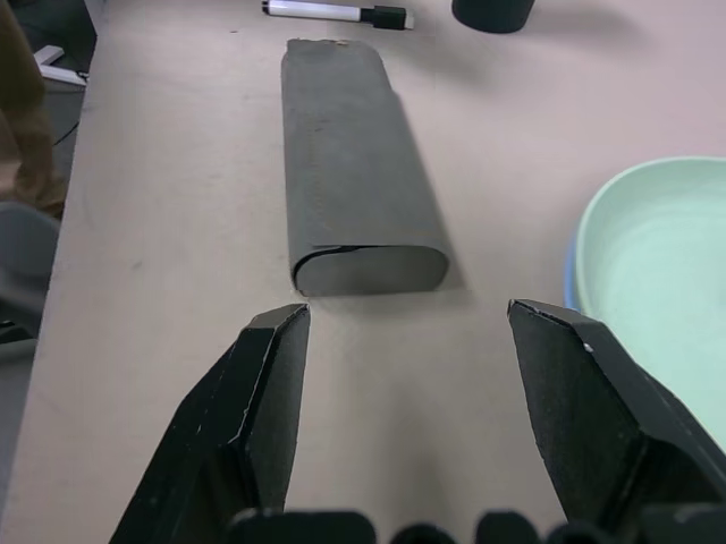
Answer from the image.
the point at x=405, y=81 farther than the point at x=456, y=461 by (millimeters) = 137
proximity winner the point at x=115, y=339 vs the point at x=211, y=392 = point at x=211, y=392
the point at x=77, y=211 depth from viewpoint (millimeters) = 191
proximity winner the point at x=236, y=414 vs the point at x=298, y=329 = point at x=236, y=414
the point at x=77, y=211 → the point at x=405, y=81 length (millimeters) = 199
